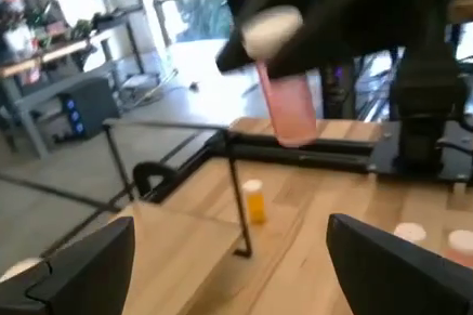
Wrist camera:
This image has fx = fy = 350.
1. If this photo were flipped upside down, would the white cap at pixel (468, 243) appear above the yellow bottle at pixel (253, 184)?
Yes.
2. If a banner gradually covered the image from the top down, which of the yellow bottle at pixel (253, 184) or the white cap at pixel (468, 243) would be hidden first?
The yellow bottle.
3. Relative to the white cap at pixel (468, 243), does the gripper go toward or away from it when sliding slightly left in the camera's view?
Away from.
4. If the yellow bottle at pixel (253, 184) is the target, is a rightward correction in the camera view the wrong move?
No.
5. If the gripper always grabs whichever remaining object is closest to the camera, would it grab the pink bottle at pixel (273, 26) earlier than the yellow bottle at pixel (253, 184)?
Yes.
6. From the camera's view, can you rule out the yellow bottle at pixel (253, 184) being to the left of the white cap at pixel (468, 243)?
No.
